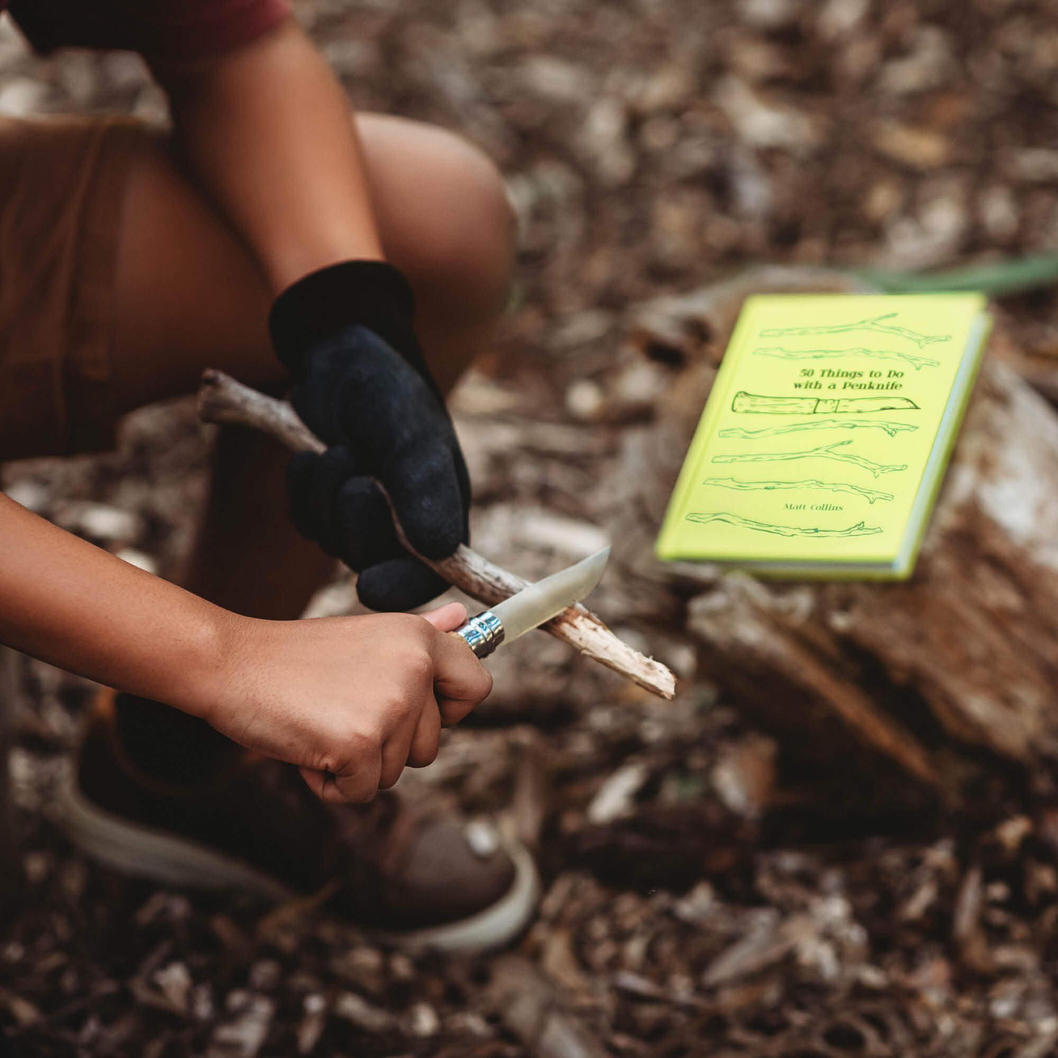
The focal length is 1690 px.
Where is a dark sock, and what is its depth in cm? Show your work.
Pixel: (169, 740)
Edge pixels: (116, 715), (221, 765)
Size in pixels = √((221 − 116)² + (765 − 715)²) = 116 px
Physical size ≈ 6.3 cm
Distance = focal length × physical size / size in pixels = 1690 × 6.3 / 116 = 91.8 cm
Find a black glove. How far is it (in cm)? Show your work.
Pixel: (370, 431)
Edge pixels: (332, 266), (408, 606)
Size in pixels = √((408 − 332)² + (606 − 266)²) = 348 px
Physical size ≈ 14.5 cm
Distance = focal length × physical size / size in pixels = 1690 × 14.5 / 348 = 70.4 cm
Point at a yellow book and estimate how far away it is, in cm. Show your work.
Pixel: (827, 436)
Edge pixels: (707, 559), (960, 293)
Size in pixels = √((960 − 707)² + (559 − 293)²) = 367 px
Physical size ≈ 15.8 cm
Distance = focal length × physical size / size in pixels = 1690 × 15.8 / 367 = 72.8 cm
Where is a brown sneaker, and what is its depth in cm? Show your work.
Pixel: (294, 843)
Edge pixels: (65, 788), (531, 906)
Size in pixels = √((531 − 65)² + (906 − 788)²) = 481 px
Physical size ≈ 27.4 cm
Distance = focal length × physical size / size in pixels = 1690 × 27.4 / 481 = 96.3 cm
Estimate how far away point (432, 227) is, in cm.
85.7
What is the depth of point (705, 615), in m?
0.918
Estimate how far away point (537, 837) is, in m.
1.021
